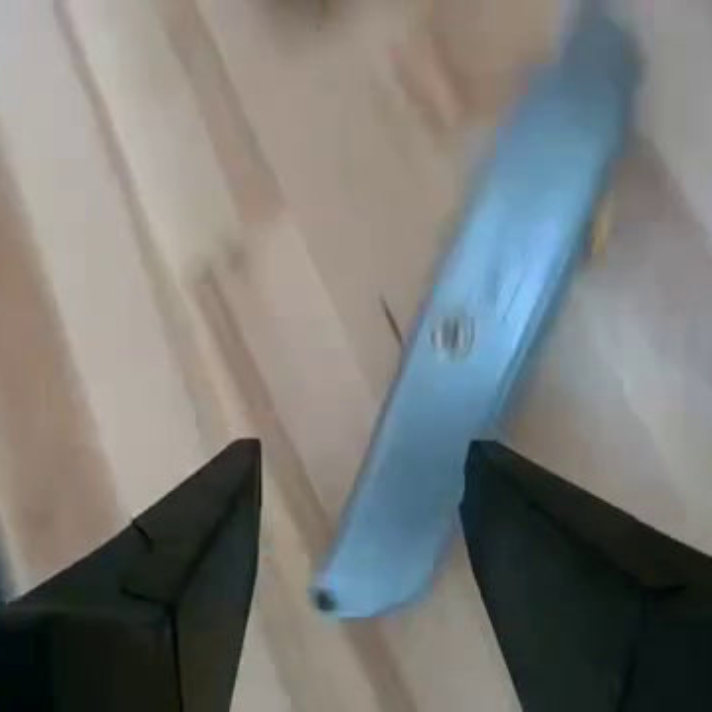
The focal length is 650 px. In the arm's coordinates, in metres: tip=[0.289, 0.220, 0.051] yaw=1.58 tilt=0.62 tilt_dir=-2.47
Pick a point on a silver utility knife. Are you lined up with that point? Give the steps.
Silver utility knife: pixel (507, 267)
Where the gripper would land if lowered straight down: (419, 456)
Error right in the picture: about 0.020 m
Error up in the picture: about 0.042 m
Picture right, in the arm's axes = (cos(yaw), sin(yaw)) = (cos(1.58), sin(1.58)) = (-0.009, 1.000)
Picture up, in the arm's axes = (-sin(yaw), cos(yaw)) = (-1.000, -0.009)
Move = error right * picture right + error up * picture up = 0.020 * (-0.009, 1.000) + 0.042 * (-1.000, -0.009) = (-0.042, 0.020) m
Goal = tip + move = (0.289, 0.220) + (-0.042, 0.020) = (0.247, 0.240) m
Length of the move = sqrt((-0.042)^2 + 0.020^2) = 0.047 m
Lined up (within 0.02 m)? 0.047 >= 0.02, so no
